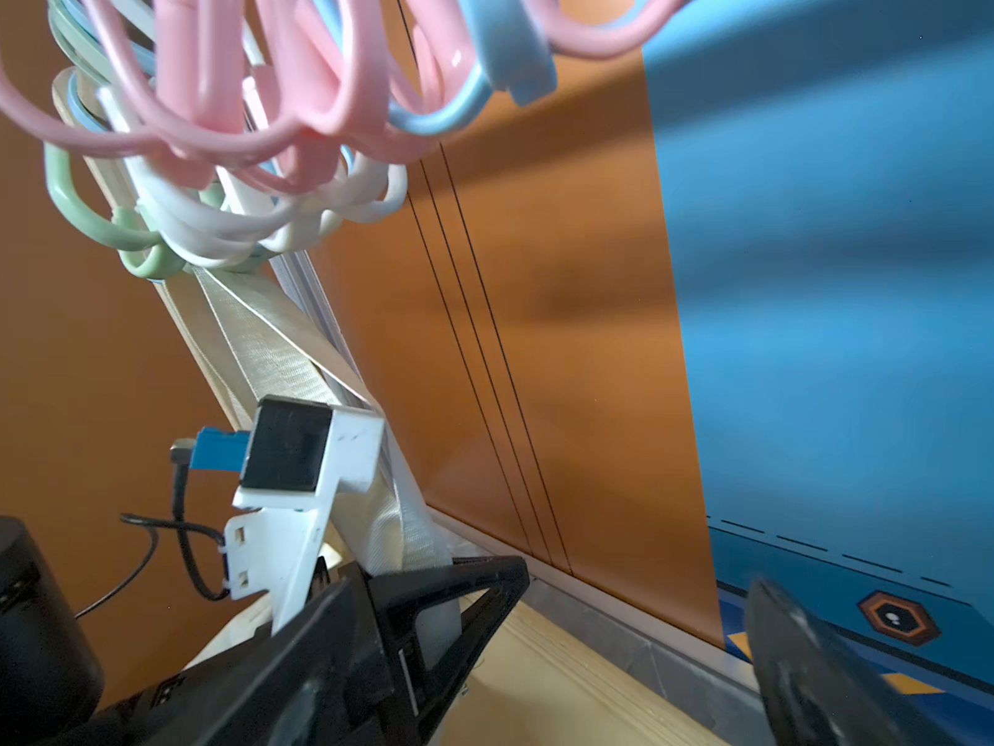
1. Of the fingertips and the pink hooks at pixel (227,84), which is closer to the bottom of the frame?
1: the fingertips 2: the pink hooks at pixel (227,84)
1
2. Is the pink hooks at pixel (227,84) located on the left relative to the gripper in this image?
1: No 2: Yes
2
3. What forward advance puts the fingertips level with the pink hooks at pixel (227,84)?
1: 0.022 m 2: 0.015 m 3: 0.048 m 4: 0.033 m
3
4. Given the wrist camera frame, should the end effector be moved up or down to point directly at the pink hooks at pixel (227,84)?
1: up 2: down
1
